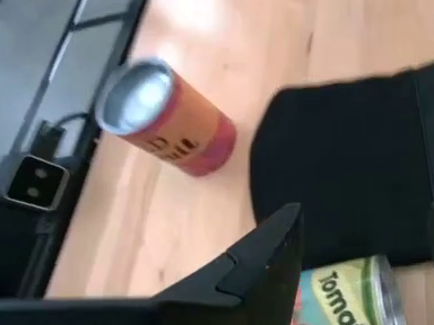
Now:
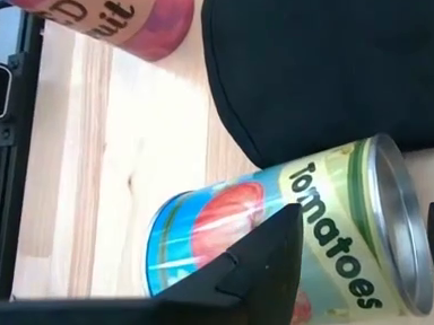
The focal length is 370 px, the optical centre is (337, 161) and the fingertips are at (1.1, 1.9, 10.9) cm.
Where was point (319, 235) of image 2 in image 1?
[341, 322]
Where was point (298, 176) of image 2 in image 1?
[326, 281]
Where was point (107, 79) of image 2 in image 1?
[153, 185]
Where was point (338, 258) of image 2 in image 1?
out of view
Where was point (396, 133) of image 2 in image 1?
[388, 254]
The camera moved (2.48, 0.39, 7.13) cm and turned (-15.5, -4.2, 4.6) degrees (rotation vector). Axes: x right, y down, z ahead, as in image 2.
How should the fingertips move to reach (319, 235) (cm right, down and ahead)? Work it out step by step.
Match in image 1: (341, 322)
Lens distortion: small
With the camera's turn undone = (341, 322) rotated by (15.5, 4.2, -4.6) degrees = (375, 212)
Disparity in x = 375 - 319 = 56 px
Pixels from centre = 375 - 337 = 38 px
Depth = (focal length · move right - pixels from centre · move ahead) / disparity = (370 · 2.48 - 38 · 7.13) / 56 = (917.6 - 270.94) / 56 = 646.66 / 56 = 11.5 cm
Right of the camera = (x - centre x) · depth / focal length = (319 - 337) · 11.5 / 370 = -0.6 cm
Down from the camera = (y - centre y) · depth / focal length = (235 - 161) · 11.5 / 370 = 2.3 cm
Offset = (right, down, depth) - fingertips = (-0.6, 2.3, 11.5) - (1.1, 1.9, 10.9) = (-1.7, 0.4, 0.6) cm
Would the fingertips close on that exact spot? yes
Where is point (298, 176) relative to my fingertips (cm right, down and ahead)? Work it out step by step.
Match in image 1: (326, 281)
Lens distortion: small
With the camera's turn undone = (326, 281) rotated by (15.5, 4.2, -4.6) degrees = (358, 176)
Disparity in x = 358 - 298 = 60 px
Pixels from centre = 358 - 337 = 21 px
Depth = (focal length · move right - pixels from centre · move ahead) / disparity = (370 · 2.48 - 21 · 7.13) / 60 = (917.6 - 149.73) / 60 = 767.87 / 60 = 12.8 cm
Right of the camera = (x - centre x) · depth / focal length = (298 - 337) · 12.8 / 370 = -1.3 cm
Down from the camera = (y - centre y) · depth / focal length = (176 - 161) · 12.8 / 370 = 0.5 cm
Offset = (right, down, depth) - fingertips = (-1.3, 0.5, 12.8) - (1.1, 1.9, 10.9) = (-2.4, -1.4, 1.9) cm
Would the fingertips close on that exact spot? no
